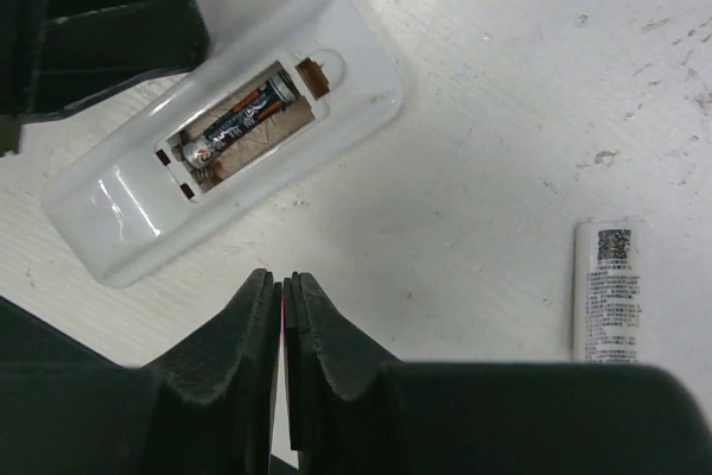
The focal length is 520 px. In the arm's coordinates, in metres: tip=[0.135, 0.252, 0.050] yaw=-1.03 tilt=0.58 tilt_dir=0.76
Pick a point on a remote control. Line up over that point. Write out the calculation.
Remote control: pixel (135, 204)
Going straight down, the gripper lands at: (300, 225)
Offset right in the picture ≈ -0.064 m
Offset up in the picture ≈ 0.007 m
Picture right, in the arm's axes = (cos(yaw), sin(yaw)) = (cos(-1.03), sin(-1.03)) = (0.515, -0.857)
Picture up, in the arm's axes = (-sin(yaw), cos(yaw)) = (0.857, 0.515)
Move = offset right × picture right + offset up × picture up = -0.064 × (0.515, -0.857) + 0.007 × (0.857, 0.515) = (-0.027, 0.058) m
Goal = tip + move = (0.135, 0.252) + (-0.027, 0.058) = (0.108, 0.310) m
Length of the move = √((-0.027)² + 0.058²) = 0.064 m
Lined up to begin with (within 0.02 m)? 0.064 ≥ 0.02, so no
